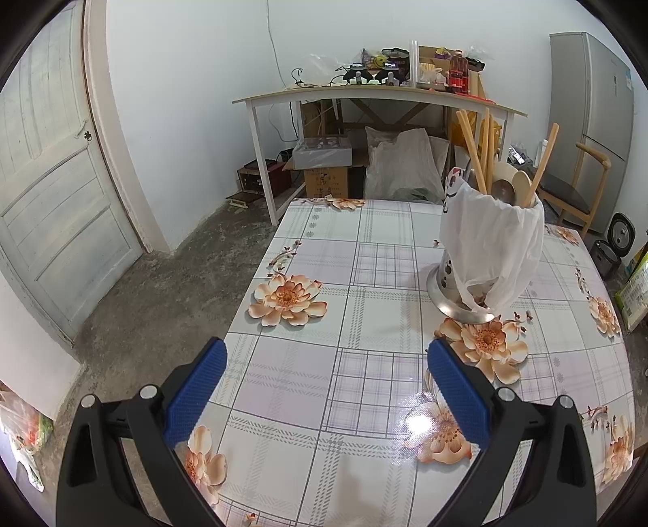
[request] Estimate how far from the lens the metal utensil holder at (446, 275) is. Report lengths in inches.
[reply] 11.1 inches
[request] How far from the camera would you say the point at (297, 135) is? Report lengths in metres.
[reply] 1.631 metres
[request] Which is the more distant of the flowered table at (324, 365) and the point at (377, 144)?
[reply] the point at (377, 144)
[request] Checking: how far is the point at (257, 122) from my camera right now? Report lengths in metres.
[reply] 0.968 metres
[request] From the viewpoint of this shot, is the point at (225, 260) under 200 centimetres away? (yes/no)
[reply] yes
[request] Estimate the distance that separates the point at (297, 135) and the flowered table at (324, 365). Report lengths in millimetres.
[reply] 1777 millimetres
